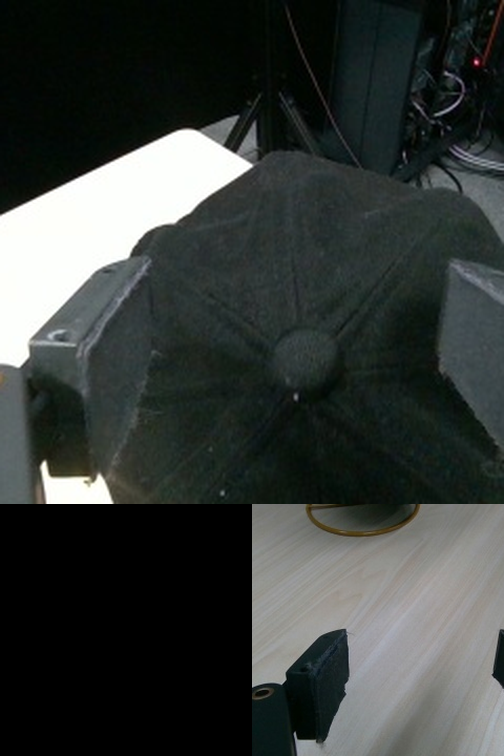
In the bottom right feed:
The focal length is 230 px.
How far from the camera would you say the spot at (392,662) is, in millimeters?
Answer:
188 millimeters.
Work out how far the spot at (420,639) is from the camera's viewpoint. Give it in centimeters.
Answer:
19.7 centimeters.
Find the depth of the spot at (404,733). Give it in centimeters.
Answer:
15.7 centimeters.
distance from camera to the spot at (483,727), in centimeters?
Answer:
15.3 centimeters.
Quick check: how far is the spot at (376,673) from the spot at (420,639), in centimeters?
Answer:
4.9 centimeters.
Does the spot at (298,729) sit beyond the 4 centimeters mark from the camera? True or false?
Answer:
True.
